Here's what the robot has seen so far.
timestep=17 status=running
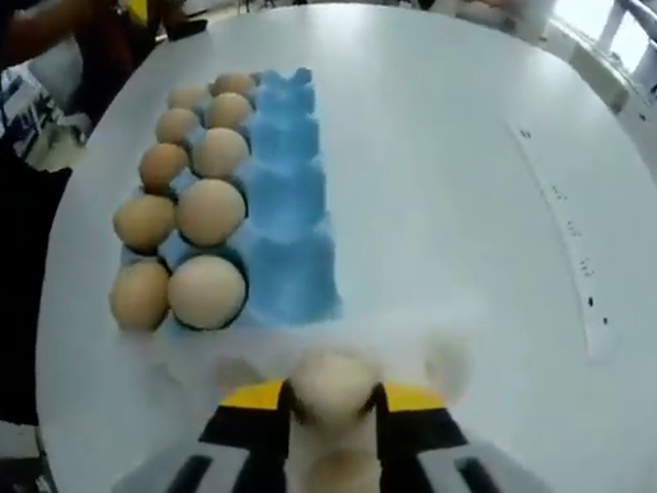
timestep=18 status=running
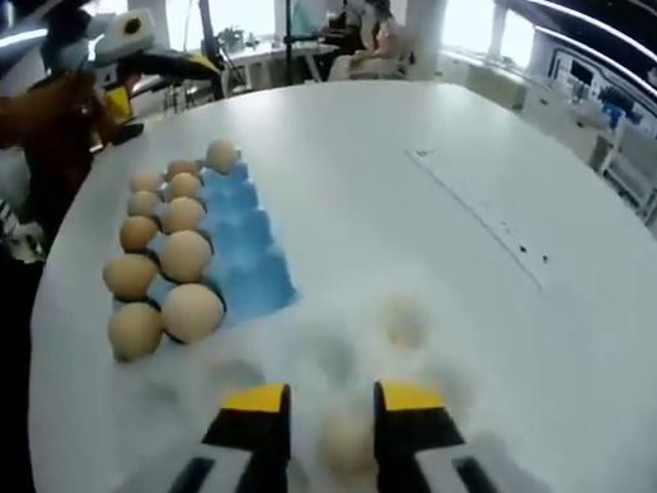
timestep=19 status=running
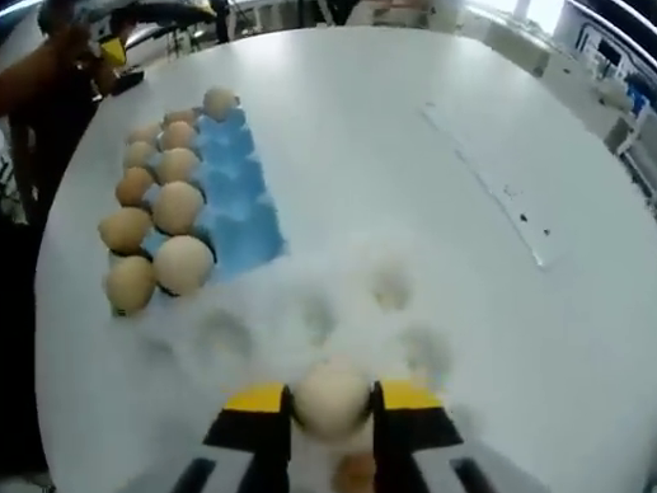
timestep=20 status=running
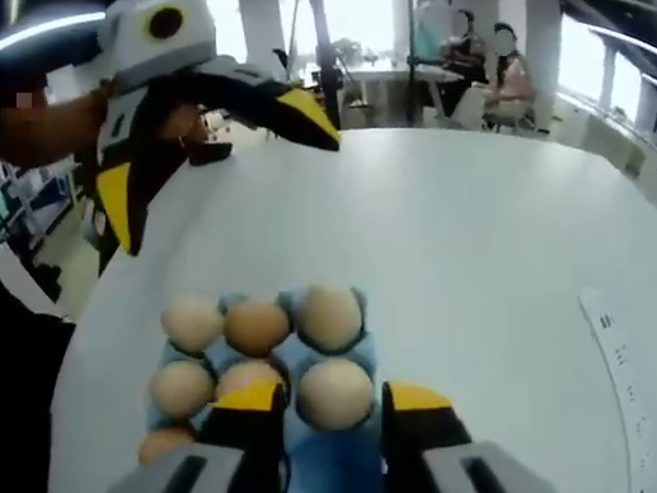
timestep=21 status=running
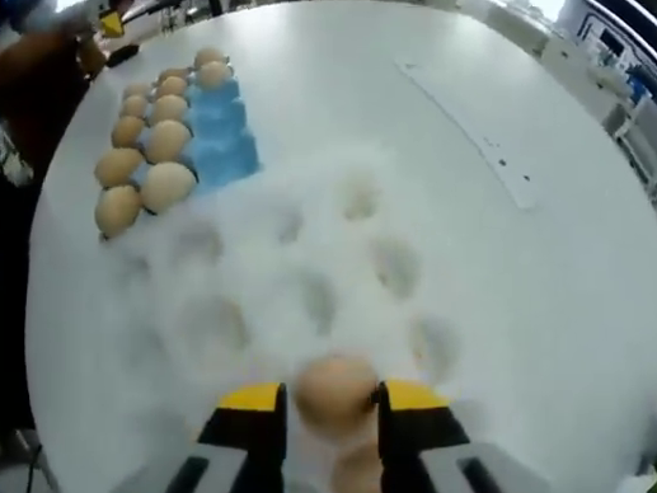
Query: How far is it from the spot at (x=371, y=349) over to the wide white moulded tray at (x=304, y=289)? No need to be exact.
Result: ~5 cm
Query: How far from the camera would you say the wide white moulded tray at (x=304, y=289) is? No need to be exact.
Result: ~14 cm
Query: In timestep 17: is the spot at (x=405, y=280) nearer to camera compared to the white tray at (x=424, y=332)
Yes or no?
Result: no
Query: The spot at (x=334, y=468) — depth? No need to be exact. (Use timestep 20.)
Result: ~9 cm
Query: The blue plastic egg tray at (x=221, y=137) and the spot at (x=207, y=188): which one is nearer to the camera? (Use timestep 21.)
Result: the spot at (x=207, y=188)
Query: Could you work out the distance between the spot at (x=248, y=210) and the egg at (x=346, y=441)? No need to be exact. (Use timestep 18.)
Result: ~19 cm
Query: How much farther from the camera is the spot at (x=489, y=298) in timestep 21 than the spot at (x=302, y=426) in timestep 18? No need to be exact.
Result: 5 cm
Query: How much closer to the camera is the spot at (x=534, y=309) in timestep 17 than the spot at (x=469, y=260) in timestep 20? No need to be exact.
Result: 5 cm
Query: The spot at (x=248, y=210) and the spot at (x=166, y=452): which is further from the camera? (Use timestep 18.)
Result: the spot at (x=248, y=210)
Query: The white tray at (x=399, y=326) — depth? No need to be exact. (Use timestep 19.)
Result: ~15 cm
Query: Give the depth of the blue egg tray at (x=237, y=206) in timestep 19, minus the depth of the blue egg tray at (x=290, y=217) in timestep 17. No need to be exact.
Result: 3 cm
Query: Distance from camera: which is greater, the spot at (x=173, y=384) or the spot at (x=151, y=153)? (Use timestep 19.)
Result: the spot at (x=151, y=153)
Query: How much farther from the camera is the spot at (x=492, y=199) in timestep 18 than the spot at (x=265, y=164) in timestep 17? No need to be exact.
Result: 13 cm
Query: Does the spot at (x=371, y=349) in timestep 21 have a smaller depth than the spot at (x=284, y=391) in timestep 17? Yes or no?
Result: no
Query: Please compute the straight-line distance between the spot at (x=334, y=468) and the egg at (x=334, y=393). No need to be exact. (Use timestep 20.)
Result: ~5 cm
